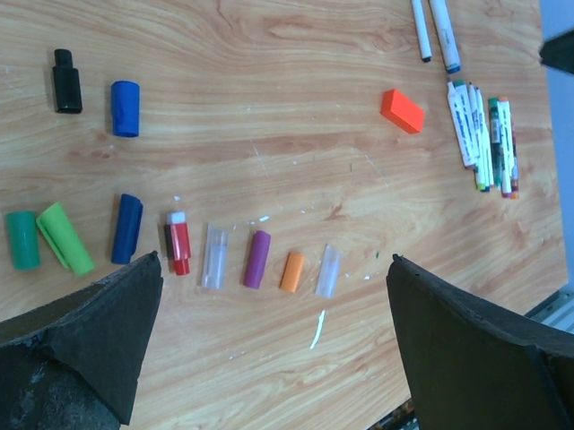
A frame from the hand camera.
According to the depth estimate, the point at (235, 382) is 277 mm from the camera.
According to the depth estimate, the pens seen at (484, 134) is 489 mm from the camera.
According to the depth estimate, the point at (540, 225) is 597 mm from the camera.
